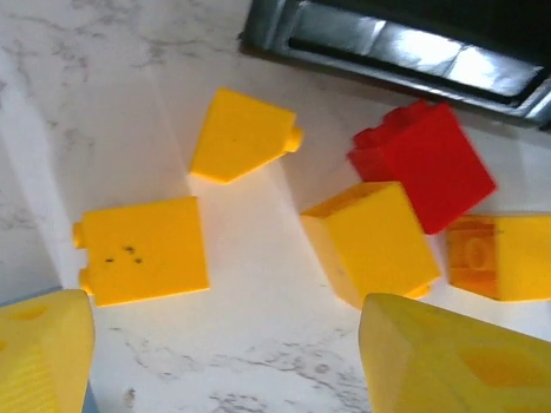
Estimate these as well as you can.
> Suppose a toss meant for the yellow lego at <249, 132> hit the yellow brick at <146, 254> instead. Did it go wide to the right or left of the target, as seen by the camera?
Left.
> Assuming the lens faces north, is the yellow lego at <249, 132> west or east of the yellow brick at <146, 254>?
East.
